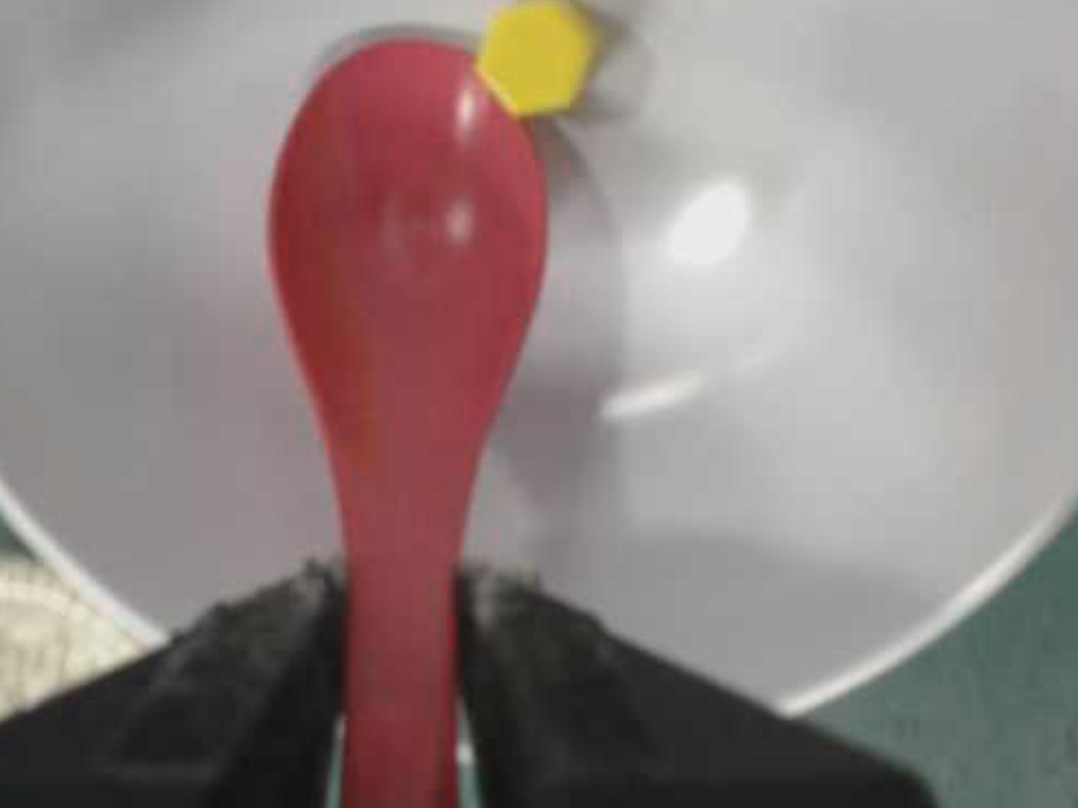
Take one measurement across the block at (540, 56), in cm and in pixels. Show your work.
True size ~ 1.6 cm
Endpoints: (487, 30), (589, 81)
Apparent size = sqrt((589 - 487)**2 + (81 - 30)**2) = 114 px
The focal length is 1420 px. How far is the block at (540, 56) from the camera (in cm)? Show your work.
Distance from the camera = focal length * true size / apparent size = 1420 * 1.6 / 114 = 19.9 cm
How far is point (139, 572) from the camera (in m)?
0.177
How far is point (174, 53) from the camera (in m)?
0.191
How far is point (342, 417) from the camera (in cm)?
17.3
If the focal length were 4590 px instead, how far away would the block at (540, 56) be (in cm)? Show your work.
Distance from the camera = focal length * true size / apparent size = 4590 * 1.6 / 114 = 64.4 cm
